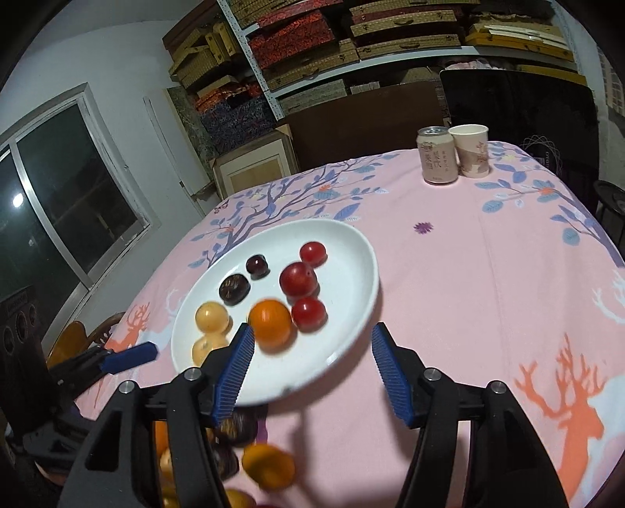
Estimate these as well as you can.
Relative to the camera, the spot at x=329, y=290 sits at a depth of 0.26 m.
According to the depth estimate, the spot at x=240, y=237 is 0.45 m from the camera.
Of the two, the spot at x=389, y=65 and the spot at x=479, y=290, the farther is the spot at x=389, y=65.
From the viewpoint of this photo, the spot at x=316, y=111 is 1.11 m away.
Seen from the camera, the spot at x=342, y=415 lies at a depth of 0.16 m.
